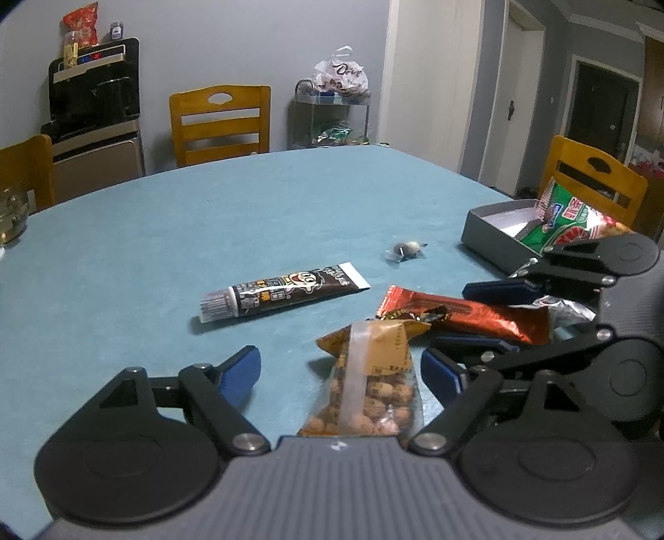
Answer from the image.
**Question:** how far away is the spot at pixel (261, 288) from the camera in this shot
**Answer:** 20.4 cm

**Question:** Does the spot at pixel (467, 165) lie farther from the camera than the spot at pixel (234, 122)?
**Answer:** yes

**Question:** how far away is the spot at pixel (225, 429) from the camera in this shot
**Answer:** 6.3 cm

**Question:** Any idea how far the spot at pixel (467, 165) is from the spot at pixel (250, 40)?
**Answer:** 196.7 cm

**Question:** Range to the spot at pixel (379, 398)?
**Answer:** 12.1 cm

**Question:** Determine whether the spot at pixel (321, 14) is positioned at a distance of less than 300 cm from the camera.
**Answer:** yes

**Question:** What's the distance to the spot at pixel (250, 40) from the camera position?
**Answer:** 104.1 cm

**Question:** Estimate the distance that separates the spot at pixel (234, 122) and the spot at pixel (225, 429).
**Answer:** 128.6 cm

